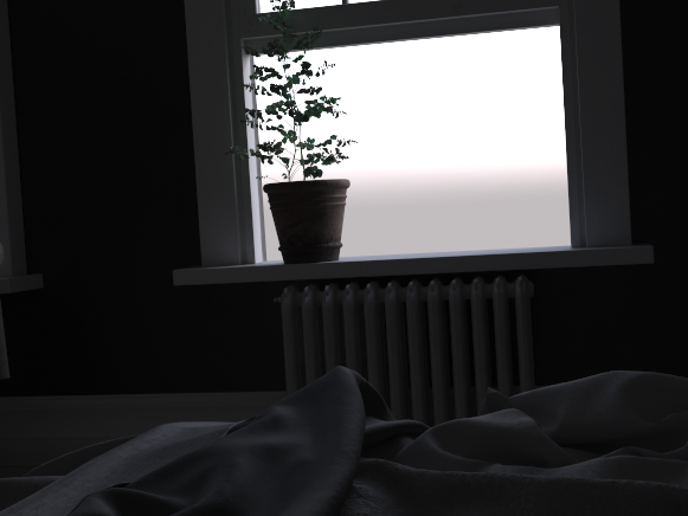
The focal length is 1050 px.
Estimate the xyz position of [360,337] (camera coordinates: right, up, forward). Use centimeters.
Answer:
(7, -33, 437)

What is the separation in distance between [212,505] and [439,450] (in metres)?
0.45

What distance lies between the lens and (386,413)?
2.10 m

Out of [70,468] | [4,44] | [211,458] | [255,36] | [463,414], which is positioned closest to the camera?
[211,458]

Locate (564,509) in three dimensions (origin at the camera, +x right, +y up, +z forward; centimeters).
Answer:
(28, -32, 133)

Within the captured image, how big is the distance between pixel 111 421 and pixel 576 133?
8.15 feet

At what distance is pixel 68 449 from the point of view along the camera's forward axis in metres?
4.96

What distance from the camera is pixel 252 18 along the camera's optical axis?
15.0 ft

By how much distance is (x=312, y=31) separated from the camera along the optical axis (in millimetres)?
4511

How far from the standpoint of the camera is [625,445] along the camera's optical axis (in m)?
1.71

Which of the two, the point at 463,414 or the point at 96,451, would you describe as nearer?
the point at 96,451

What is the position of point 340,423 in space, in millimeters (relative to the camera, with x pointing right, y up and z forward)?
(-6, -267, 1696)

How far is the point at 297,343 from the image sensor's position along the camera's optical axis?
14.5 ft

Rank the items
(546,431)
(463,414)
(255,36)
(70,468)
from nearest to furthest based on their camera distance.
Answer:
(546,431)
(70,468)
(463,414)
(255,36)

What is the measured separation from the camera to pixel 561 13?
168 inches

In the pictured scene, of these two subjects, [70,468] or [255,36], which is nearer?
[70,468]

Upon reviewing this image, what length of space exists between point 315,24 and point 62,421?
2.21 meters

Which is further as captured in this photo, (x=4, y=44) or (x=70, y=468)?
(x=4, y=44)

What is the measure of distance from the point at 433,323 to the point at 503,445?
249 centimetres

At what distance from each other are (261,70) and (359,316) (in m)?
1.10

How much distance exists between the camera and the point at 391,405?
13.9 ft

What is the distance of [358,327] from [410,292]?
0.30 meters

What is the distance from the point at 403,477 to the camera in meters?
1.58
